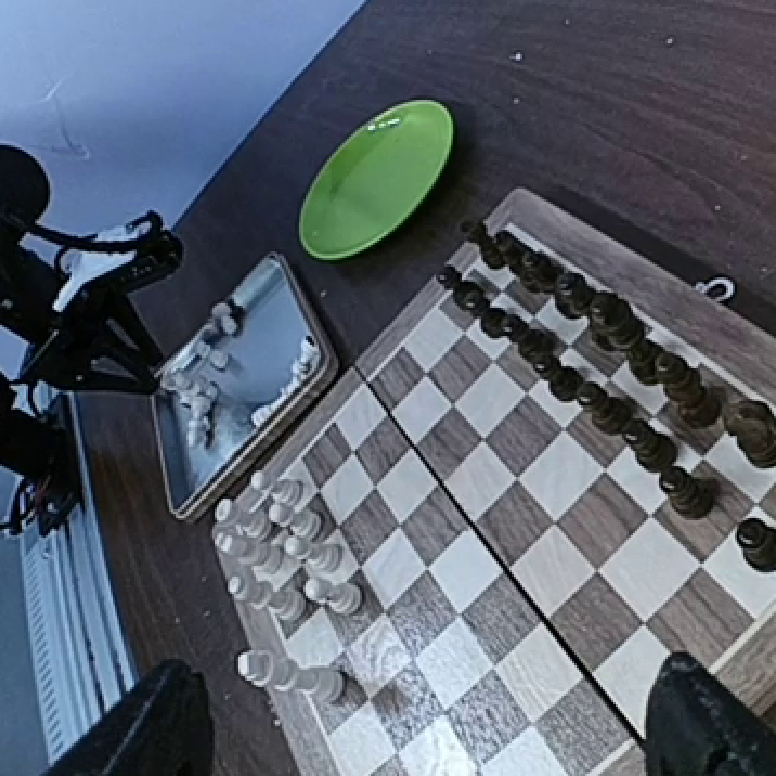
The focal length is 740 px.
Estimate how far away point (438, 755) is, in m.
0.262
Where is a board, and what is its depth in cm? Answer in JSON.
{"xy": [629, 582], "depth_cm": 25.6}
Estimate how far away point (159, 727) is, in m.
0.075
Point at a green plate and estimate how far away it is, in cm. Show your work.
Location: (384, 170)
Opposite edges: (306, 249), (445, 110)
Apparent size = √((445 - 306)² + (249 - 110)²) = 197 px
Actual size ≈ 15.0 cm
Depth = focal length × actual size / apparent size = 740 × 15.0 / 197 = 56.3 cm
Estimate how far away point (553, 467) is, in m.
0.307
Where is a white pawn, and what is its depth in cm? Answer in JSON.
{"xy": [341, 597], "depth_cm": 32.9}
